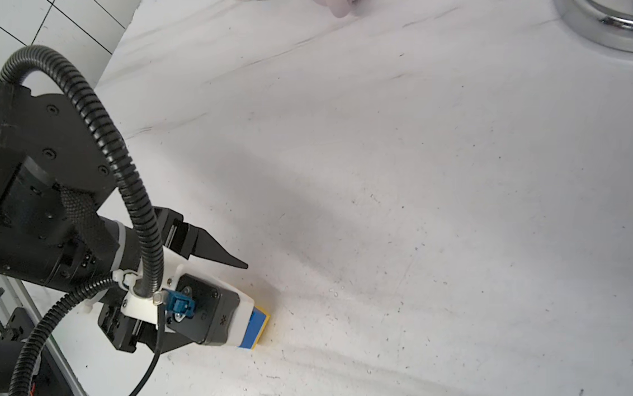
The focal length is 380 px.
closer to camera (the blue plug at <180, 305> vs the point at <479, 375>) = blue plug at <180, 305>
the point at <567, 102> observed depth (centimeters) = 31.7
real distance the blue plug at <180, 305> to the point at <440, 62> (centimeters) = 29.6
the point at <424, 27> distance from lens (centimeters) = 38.6
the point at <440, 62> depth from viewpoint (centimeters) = 36.7
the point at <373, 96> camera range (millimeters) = 383
